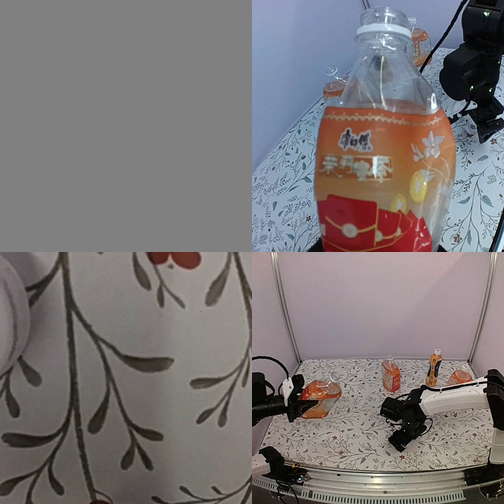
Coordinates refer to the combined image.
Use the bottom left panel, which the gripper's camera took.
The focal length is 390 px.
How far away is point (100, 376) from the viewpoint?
0.082m

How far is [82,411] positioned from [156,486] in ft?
0.087

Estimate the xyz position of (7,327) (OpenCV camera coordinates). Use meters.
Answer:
(-0.022, -0.009, 0.067)

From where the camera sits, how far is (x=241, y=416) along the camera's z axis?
0.086 metres

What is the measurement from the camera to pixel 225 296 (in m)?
0.076

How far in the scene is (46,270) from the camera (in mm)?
74

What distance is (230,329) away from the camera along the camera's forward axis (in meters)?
0.079

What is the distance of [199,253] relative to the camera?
0.241 ft

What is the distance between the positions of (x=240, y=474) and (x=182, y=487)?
15 mm

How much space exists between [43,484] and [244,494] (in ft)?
0.168

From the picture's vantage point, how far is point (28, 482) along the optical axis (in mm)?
90

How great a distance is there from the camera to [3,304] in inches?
2.60

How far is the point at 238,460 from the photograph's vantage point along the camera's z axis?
0.295ft

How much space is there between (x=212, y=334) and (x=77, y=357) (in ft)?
0.094

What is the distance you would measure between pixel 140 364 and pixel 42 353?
0.068ft

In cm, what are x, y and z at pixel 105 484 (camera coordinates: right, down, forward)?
(-0.5, 2.6, 9.1)

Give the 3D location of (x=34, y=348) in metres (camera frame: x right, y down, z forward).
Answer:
(-0.019, -0.006, 0.079)

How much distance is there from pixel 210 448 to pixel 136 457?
18 millimetres
